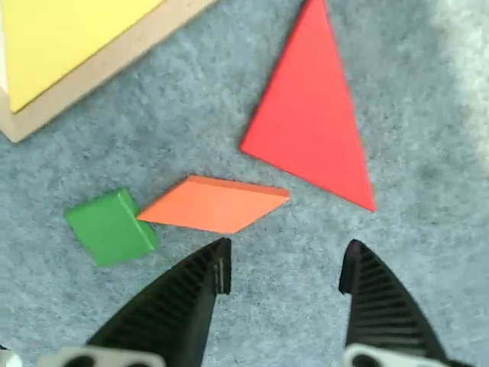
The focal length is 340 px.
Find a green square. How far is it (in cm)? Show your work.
Location: (111, 227)
Endpoints: (93, 199), (130, 258)
Size in pixels = sqrt((130 - 93)^2 + (258 - 199)^2) = 70 px
Physical size ≈ 3.7 cm
Depth = focal length * physical size / size in pixels = 340 * 3.7 / 70 = 18.0 cm
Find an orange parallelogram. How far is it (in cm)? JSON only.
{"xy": [214, 202], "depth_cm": 16.6}
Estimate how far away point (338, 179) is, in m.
0.16
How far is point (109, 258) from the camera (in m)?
0.18
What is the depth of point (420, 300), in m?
0.19
